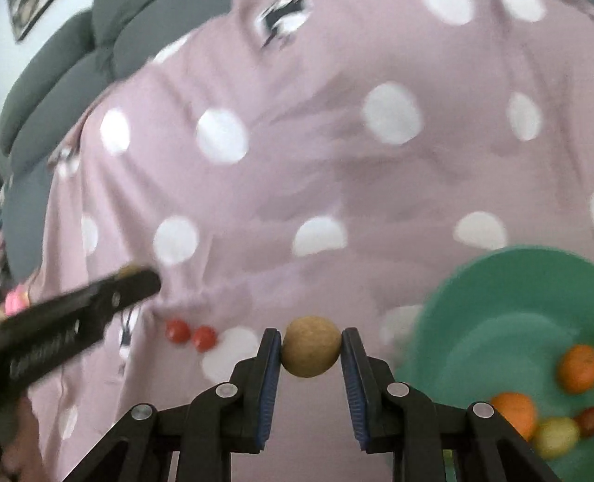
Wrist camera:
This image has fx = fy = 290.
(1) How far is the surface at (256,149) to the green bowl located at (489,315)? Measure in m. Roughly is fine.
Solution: 0.29 m
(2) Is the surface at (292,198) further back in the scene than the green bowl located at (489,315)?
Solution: yep
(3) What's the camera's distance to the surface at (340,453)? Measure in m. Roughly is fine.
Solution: 0.17 m
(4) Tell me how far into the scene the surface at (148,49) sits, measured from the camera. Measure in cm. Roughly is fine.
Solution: 41 cm
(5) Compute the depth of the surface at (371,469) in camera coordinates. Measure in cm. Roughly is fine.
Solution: 15 cm
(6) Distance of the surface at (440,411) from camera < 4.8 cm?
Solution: nope
